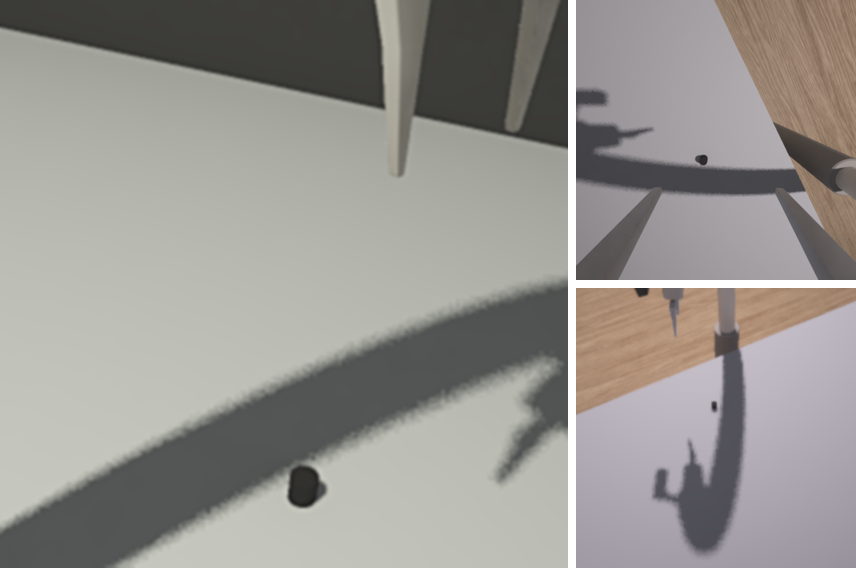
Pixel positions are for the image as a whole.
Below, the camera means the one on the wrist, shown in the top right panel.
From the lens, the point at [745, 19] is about 92 cm away.
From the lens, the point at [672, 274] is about 48 cm away.
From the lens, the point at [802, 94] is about 101 cm away.
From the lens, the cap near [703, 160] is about 38 cm away.
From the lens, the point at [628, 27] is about 34 cm away.
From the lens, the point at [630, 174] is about 41 cm away.
